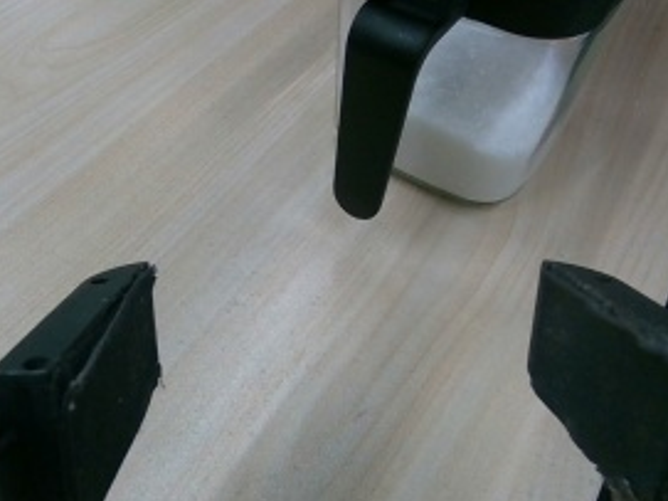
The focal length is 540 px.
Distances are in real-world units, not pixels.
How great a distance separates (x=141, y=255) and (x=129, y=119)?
0.217ft

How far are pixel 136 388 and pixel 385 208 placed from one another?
0.119 meters

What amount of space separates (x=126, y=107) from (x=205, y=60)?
0.041m

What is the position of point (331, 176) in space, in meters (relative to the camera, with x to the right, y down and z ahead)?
(-0.001, -0.027, 0.194)

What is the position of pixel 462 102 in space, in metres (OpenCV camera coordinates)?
(0.037, -0.043, 0.160)

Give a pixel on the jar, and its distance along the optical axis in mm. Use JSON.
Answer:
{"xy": [484, 107], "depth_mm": 159}

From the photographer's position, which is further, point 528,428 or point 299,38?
point 299,38

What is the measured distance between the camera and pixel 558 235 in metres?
0.183

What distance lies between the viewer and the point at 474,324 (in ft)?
0.535

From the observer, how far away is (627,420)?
0.254ft

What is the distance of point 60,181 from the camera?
0.613 ft

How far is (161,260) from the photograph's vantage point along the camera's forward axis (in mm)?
170

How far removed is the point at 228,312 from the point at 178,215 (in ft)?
0.137

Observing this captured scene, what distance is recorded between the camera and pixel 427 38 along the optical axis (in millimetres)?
124

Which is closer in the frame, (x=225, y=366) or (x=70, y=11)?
(x=225, y=366)

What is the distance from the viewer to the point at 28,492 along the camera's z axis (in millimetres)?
64

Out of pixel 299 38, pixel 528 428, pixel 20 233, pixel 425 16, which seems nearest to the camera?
pixel 425 16

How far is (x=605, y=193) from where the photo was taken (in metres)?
0.195
